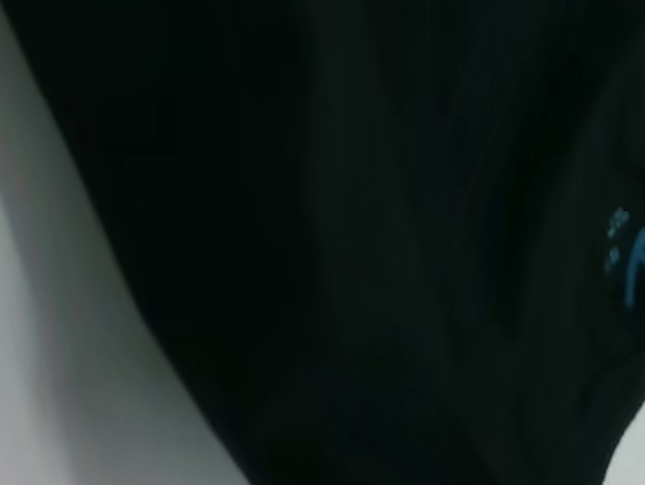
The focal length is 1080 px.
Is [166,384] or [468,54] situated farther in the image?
[468,54]

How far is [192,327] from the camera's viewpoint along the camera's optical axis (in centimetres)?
18.8

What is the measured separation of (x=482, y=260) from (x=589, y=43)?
0.09 m

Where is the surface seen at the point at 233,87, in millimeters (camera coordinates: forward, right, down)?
(176, -15, -25)

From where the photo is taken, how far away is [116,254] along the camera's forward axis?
7.29 inches

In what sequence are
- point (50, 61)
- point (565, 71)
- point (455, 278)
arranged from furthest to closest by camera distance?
1. point (565, 71)
2. point (455, 278)
3. point (50, 61)

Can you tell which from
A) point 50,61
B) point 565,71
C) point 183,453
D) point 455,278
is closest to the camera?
point 50,61

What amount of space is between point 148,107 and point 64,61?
1.5 centimetres

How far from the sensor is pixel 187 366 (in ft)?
0.63

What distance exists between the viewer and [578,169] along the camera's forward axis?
303 millimetres

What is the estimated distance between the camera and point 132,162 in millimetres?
176

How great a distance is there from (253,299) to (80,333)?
2.9cm

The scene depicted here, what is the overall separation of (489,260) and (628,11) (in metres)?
0.12

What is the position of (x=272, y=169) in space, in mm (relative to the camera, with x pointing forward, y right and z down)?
(180, -8, -12)

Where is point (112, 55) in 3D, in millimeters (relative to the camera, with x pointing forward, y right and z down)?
(170, -33, -30)

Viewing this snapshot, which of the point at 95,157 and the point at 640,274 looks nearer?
the point at 95,157

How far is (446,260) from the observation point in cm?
25.9

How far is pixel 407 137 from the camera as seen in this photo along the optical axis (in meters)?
0.25

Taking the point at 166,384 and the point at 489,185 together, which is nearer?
the point at 166,384

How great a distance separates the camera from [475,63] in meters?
0.27

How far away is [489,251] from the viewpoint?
274 mm
